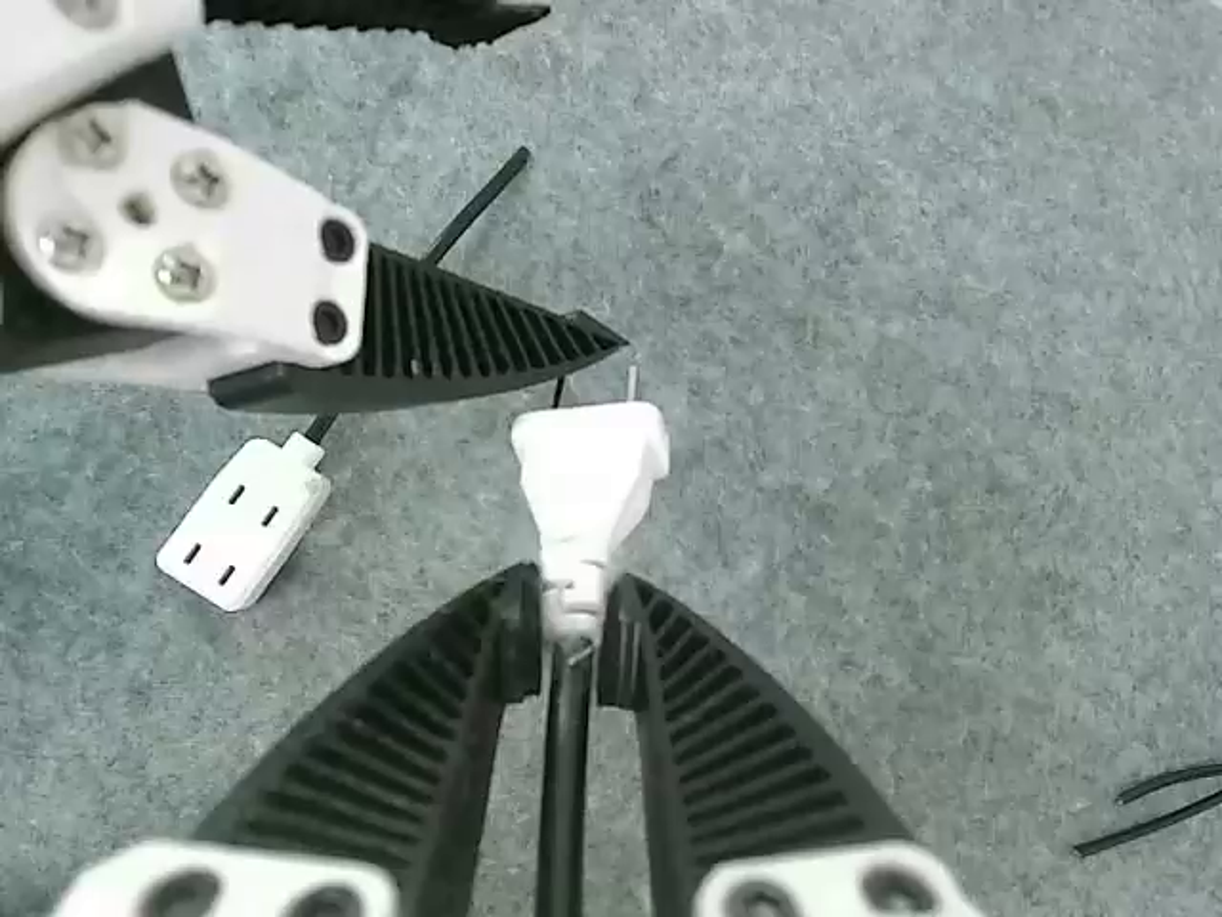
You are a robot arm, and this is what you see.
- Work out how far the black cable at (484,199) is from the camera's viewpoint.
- 29.6 centimetres
